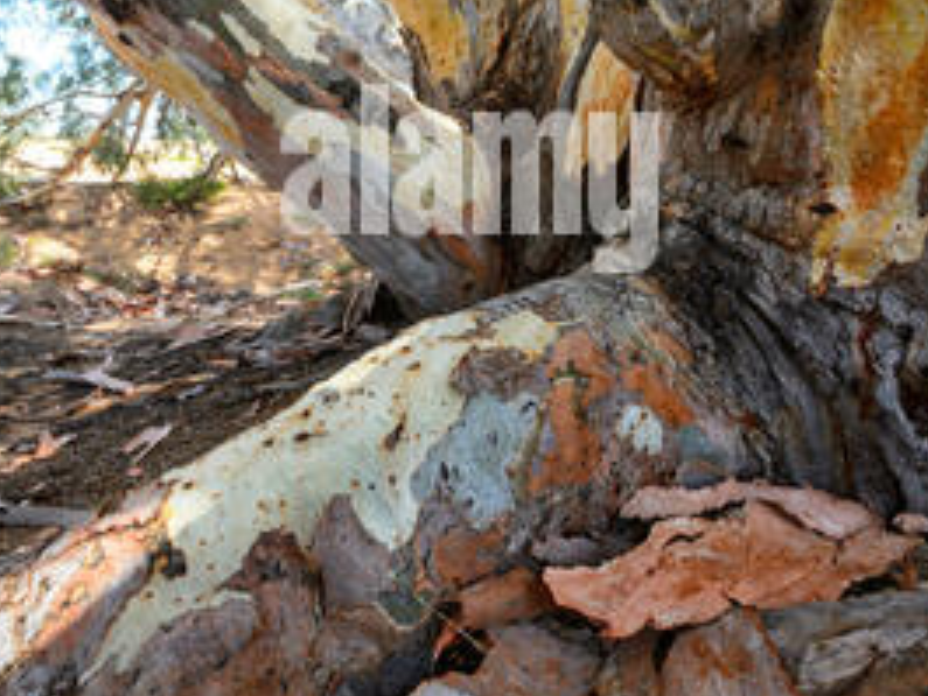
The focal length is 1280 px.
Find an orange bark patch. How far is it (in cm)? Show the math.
Position in the image: (723, 571)
Edges: (555, 596), (908, 543)
Size in the image = sqrt((908 - 555)^2 + (596 - 543)^2) = 357 px
Physical size ≈ 32.9 cm
Depth = focal length * physical size / size in the image = 1280 * 32.9 / 357 = 118.0 cm
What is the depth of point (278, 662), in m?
1.134
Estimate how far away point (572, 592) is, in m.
1.174
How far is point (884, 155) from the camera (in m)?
1.409
